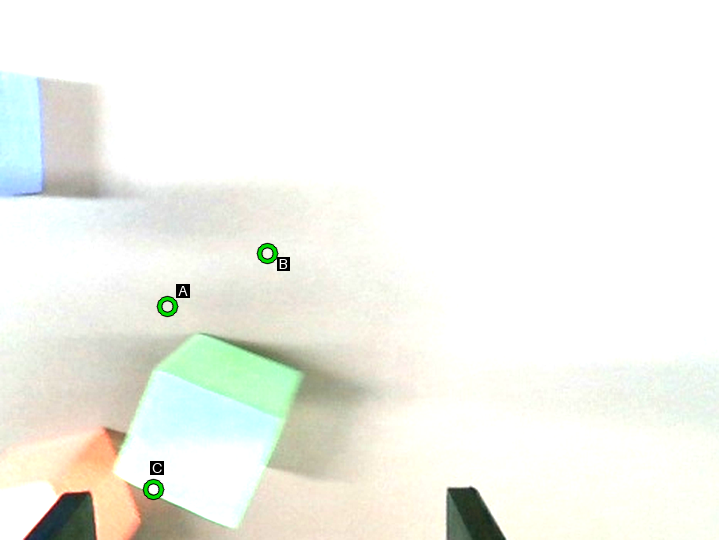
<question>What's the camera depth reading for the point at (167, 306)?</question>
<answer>about 30.8 cm</answer>
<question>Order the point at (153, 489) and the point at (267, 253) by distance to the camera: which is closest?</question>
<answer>the point at (153, 489)</answer>
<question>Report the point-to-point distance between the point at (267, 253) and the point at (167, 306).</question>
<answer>about 6.2 cm</answer>
